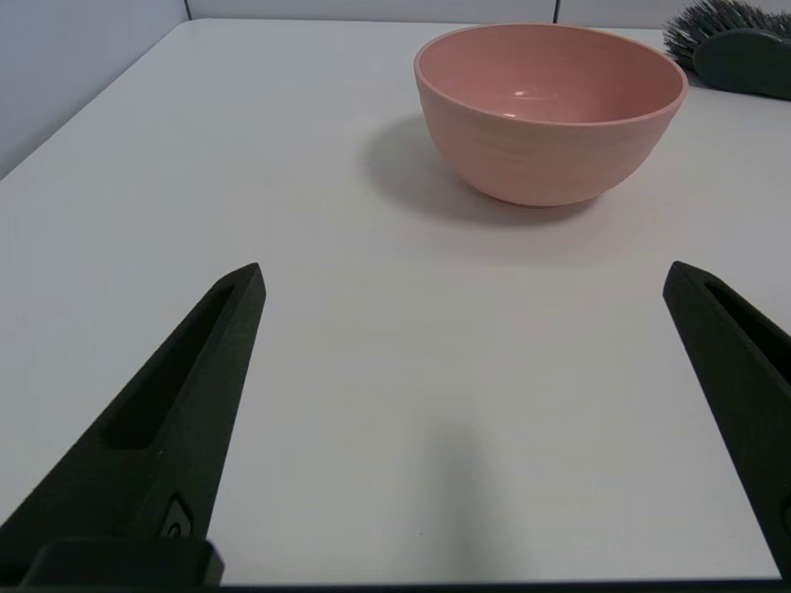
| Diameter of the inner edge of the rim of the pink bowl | 6 inches |
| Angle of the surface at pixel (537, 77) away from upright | 19° |
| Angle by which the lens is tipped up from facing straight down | 47° |
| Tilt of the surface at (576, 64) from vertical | 14° |
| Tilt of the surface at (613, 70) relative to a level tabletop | 78° |
